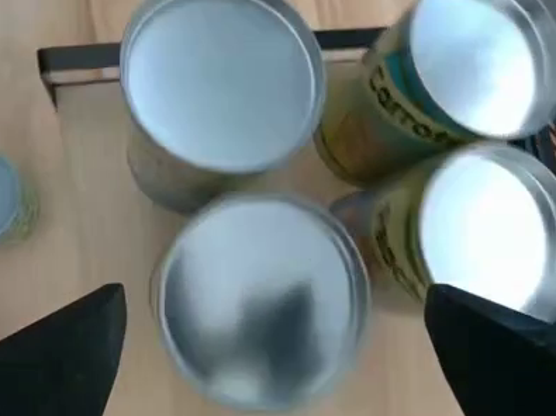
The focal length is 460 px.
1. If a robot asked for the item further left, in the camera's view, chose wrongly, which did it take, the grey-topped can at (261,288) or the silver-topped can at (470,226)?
the silver-topped can
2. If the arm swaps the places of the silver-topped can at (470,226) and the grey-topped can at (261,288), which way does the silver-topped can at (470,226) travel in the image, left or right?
left
